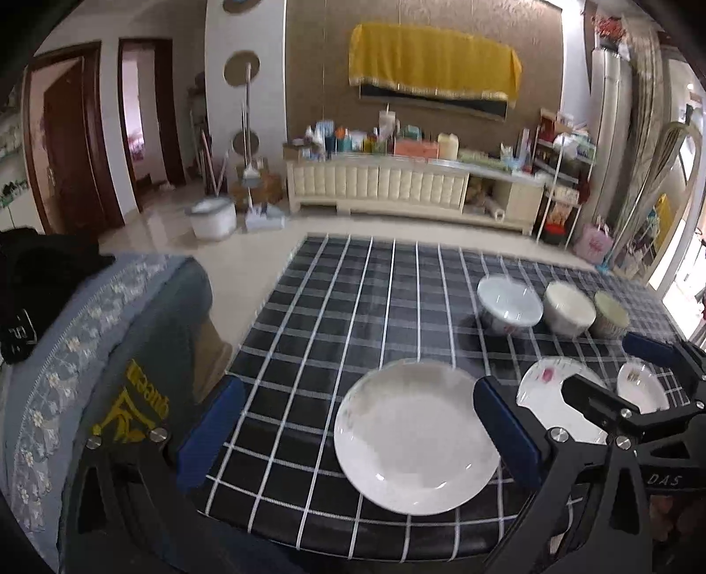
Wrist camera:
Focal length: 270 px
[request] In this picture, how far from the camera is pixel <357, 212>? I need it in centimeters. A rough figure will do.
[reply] 177 centimeters
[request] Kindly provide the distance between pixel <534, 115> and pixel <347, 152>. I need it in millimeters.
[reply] 1456 millimeters
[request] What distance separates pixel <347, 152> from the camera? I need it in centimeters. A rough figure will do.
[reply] 149 centimeters
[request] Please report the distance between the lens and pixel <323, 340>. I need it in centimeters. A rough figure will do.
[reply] 38 centimeters
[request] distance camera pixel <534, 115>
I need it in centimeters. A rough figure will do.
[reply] 134 centimeters
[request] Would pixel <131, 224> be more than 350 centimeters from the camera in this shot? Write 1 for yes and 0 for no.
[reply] 0
